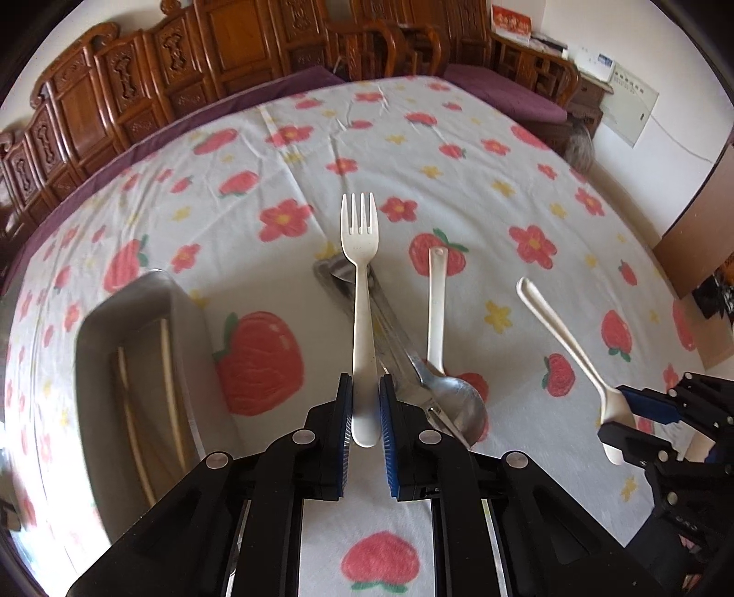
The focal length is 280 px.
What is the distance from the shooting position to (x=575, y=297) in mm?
211

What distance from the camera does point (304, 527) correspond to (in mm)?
140

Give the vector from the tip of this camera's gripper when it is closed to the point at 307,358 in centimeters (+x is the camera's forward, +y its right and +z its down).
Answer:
(6.2, -4.1, -0.3)

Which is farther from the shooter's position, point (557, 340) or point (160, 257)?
point (160, 257)

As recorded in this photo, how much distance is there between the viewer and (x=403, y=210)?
25.4 centimetres

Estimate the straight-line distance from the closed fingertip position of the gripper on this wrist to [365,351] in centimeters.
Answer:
1.7

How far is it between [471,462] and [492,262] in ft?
0.653

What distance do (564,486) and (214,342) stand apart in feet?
0.958

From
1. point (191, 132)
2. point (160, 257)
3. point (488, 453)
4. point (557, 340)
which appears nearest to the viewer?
point (488, 453)

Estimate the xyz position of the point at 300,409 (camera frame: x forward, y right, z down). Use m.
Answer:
(0.176, -0.044, 0.065)

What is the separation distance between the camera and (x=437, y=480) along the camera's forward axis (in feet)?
0.212

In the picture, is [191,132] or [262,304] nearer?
[262,304]

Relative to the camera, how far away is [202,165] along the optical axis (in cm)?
31.3

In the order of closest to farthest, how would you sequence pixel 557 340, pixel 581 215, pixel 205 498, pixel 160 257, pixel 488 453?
1. pixel 205 498
2. pixel 488 453
3. pixel 557 340
4. pixel 160 257
5. pixel 581 215

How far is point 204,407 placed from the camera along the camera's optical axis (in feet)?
0.459

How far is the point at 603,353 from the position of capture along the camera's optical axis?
0.610 ft

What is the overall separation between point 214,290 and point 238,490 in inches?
7.68

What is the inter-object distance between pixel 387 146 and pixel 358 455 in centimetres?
33.1

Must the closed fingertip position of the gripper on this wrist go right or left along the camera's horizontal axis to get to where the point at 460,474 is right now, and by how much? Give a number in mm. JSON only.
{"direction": "right", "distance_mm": 25}

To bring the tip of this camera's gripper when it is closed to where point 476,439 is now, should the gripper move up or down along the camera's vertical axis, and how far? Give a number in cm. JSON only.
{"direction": "down", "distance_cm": 4.6}

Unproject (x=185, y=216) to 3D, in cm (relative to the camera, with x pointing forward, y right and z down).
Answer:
(26.5, -21.0, -11.1)

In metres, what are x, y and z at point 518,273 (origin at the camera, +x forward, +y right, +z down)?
(0.221, 0.134, -0.034)

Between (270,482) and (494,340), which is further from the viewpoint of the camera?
(494,340)

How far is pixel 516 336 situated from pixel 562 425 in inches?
3.17

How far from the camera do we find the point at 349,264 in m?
0.226

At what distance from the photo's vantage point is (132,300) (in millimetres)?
171

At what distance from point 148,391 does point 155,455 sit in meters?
0.054
